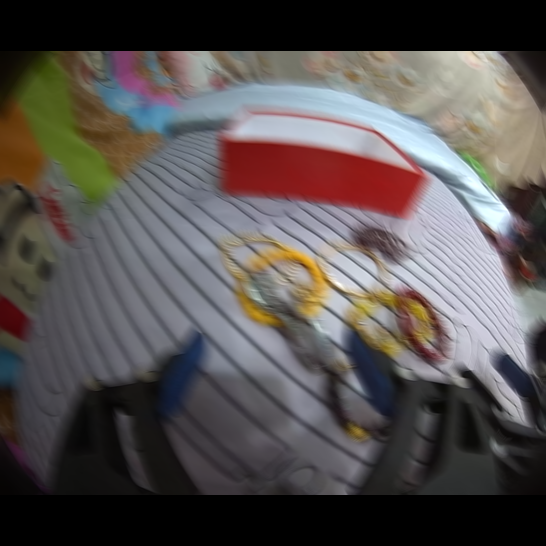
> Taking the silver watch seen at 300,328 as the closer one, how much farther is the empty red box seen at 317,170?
Approx. 0.057 m.
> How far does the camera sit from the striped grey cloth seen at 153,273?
Approx. 0.151 m.
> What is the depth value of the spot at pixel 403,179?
Approx. 0.178 m.
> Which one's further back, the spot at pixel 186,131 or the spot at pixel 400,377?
The spot at pixel 186,131.
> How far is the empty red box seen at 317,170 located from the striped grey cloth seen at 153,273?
Approx. 0.176 m.
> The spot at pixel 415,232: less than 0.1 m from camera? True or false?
False.
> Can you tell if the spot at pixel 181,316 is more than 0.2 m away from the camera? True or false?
False.
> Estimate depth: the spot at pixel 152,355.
Approx. 0.115 m.
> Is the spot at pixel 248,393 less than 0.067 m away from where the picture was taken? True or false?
False.
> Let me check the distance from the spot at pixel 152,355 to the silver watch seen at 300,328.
Approx. 0.101 m.
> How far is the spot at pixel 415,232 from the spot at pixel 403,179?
Approx. 0.068 m.
